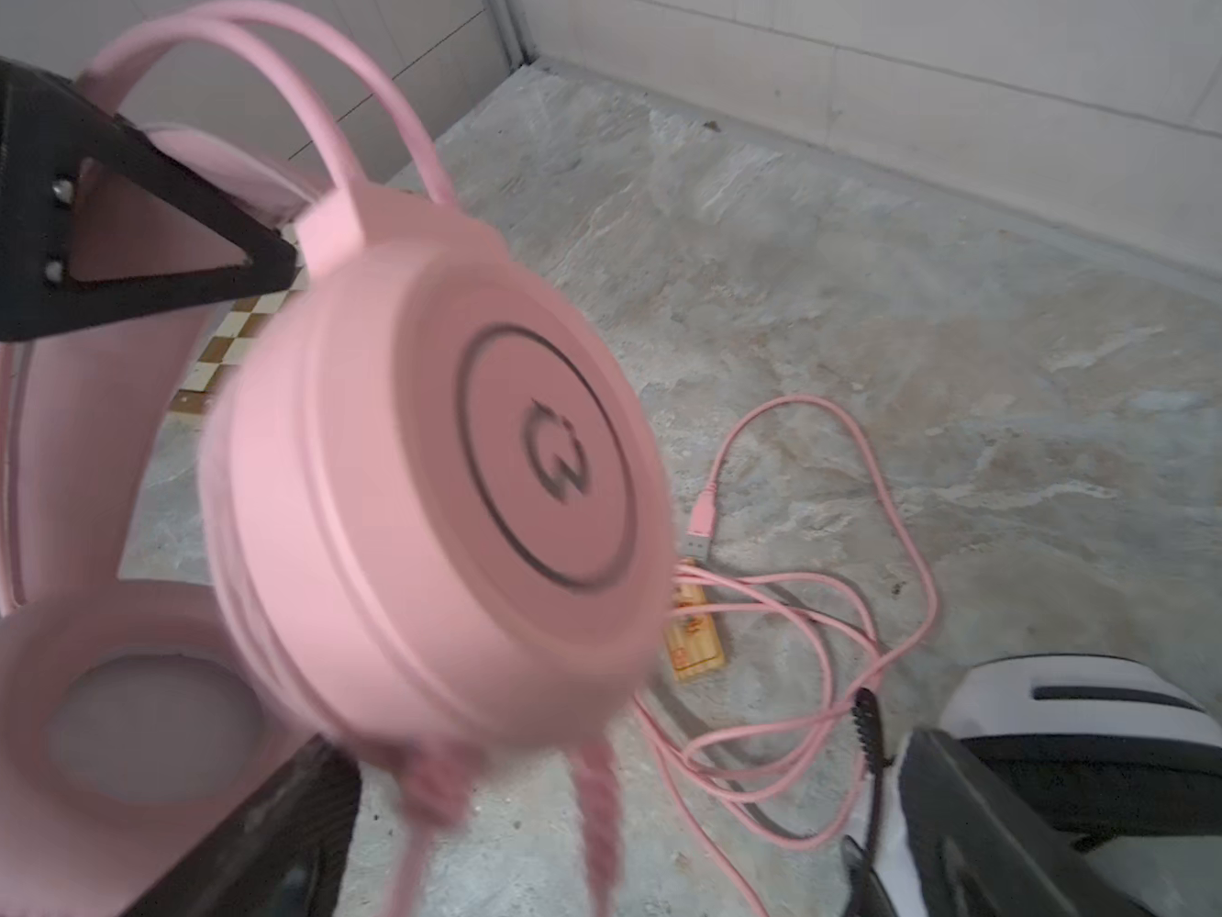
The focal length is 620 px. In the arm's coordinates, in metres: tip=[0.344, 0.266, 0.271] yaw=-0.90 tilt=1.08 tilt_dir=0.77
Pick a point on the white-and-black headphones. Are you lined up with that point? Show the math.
White-and-black headphones: at (1092, 727)
Spot straight below the gripper: (718, 839)
Gap right in the image: about 0.139 m
Gap up in the image: about 0.026 m
Image right, in the arm's axes = (cos(yaw), sin(yaw)) = (cos(-0.90), sin(-0.90)) = (0.622, -0.783)
Image up, in the arm's axes = (-sin(yaw), cos(yaw)) = (0.783, 0.622)
Move = gap right * image right + gap up * image up = 0.139 * (0.622, -0.783) + 0.026 * (0.783, 0.622) = (0.107, -0.093) m
Target = tip + move = (0.344, 0.266) + (0.107, -0.093) = (0.451, 0.173) m
Length of the move = sqrt(0.107^2 + (-0.093)^2) = 0.142 m
Lined up (within 0.02 m)? 0.142 >= 0.02, so no
